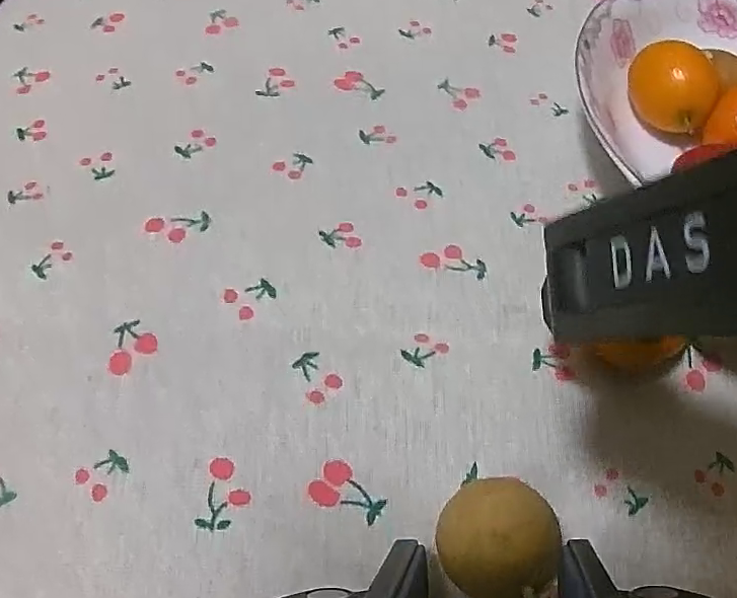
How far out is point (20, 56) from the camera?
0.880 ft

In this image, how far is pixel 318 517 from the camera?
0.174 meters

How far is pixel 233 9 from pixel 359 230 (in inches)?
5.20

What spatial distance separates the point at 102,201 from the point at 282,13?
11.9cm

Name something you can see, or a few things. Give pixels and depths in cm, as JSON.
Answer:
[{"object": "plate", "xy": [600, 47], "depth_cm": 25.2}, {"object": "small yellow-brown round fruit", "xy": [496, 535], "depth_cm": 14.6}]

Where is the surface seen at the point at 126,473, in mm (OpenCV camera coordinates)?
(-60, 41, 176)

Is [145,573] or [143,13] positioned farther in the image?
[143,13]

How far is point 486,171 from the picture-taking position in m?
0.247

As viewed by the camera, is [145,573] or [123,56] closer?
[145,573]

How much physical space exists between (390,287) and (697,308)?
0.135 meters

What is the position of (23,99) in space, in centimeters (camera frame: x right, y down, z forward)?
(-12.8, -7.5, 25.2)

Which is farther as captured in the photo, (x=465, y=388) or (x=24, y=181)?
(x=24, y=181)

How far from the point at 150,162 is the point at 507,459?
14.5 centimetres

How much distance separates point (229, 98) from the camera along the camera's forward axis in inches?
10.20

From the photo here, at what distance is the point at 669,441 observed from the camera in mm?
192

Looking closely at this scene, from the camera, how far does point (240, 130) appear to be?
249mm

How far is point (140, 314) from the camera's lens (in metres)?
0.202

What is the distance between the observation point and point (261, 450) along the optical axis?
18.3cm
